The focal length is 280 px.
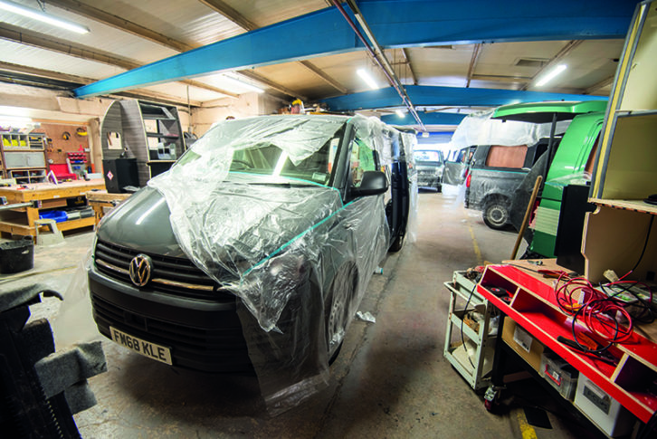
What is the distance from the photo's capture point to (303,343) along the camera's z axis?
144 cm

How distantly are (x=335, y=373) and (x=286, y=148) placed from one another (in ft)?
5.36

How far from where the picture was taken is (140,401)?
169 cm

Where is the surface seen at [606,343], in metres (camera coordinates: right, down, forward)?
(1.19, 0.53, 1.19)

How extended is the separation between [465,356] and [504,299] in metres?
0.65

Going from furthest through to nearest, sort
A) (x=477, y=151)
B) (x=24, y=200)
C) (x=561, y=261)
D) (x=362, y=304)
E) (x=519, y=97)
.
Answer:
(x=519, y=97)
(x=477, y=151)
(x=24, y=200)
(x=362, y=304)
(x=561, y=261)

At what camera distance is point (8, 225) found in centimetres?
451

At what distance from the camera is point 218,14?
461 cm

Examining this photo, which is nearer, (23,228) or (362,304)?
(362,304)

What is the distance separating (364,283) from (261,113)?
8.35m

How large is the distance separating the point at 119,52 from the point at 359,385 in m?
7.85

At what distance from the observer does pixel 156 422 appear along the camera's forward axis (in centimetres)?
156

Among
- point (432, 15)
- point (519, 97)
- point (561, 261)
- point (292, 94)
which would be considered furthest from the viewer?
point (292, 94)

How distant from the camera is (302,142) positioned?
6.78ft

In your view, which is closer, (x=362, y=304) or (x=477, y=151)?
(x=362, y=304)

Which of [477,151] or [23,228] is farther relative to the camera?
[477,151]

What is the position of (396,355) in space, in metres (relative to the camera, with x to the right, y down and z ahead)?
(0.53, 1.05, 2.15)

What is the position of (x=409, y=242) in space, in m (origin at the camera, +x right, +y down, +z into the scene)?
(1.45, 0.41, 4.99)

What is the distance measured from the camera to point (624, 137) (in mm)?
1266

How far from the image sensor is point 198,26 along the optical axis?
501cm

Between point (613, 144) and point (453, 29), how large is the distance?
10.2ft

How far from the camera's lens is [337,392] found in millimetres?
1786

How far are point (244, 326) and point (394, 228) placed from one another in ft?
9.42
